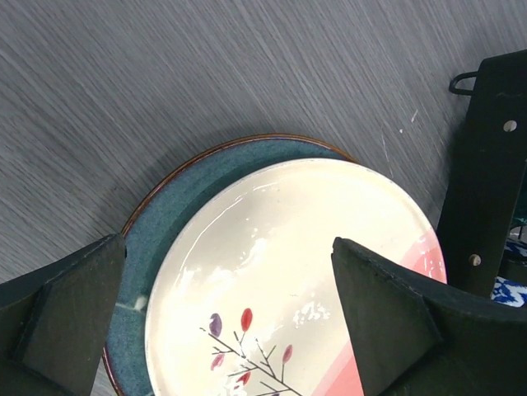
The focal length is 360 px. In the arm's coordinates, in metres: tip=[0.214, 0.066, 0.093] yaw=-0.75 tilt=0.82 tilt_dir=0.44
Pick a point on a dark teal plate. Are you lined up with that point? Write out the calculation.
Dark teal plate: at (203, 176)
Where the gripper would land if lowered vertically: (191, 220)
Error right in the picture ≈ 0.008 m
Error up in the picture ≈ 0.024 m
Picture right, in the arm's axes = (cos(yaw), sin(yaw)) = (cos(-0.75), sin(-0.75)) = (0.732, -0.682)
Picture up, in the arm's axes = (-sin(yaw), cos(yaw)) = (0.682, 0.732)
Move = error right × picture right + error up × picture up = 0.008 × (0.732, -0.682) + 0.024 × (0.682, 0.732) = (0.022, 0.012) m
New position = tip + move = (0.214, 0.066) + (0.022, 0.012) = (0.236, 0.078) m
Length of the move = √(0.022² + 0.012²) = 0.025 m
Lined up (within 0.02 m)? 0.025 ≥ 0.02, so no
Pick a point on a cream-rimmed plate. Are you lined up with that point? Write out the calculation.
Cream-rimmed plate: at (247, 334)
Where the gripper would land if lowered vertically: (191, 220)
Error right in the picture ≈ 0.035 m
Error up in the picture ≈ -0.074 m
Picture right, in the arm's axes = (cos(yaw), sin(yaw)) = (cos(-0.75), sin(-0.75)) = (0.732, -0.682)
Picture up, in the arm's axes = (-sin(yaw), cos(yaw)) = (0.682, 0.732)
Move = error right × picture right + error up × picture up = 0.035 × (0.732, -0.682) + (-0.074) × (0.682, 0.732) = (-0.025, -0.078) m
New position = tip + move = (0.214, 0.066) + (-0.025, -0.078) = (0.189, -0.012) m
Length of the move = √((-0.025)² + (-0.078)²) = 0.082 m
Lined up (within 0.02 m)? 0.082 ≥ 0.02, so no
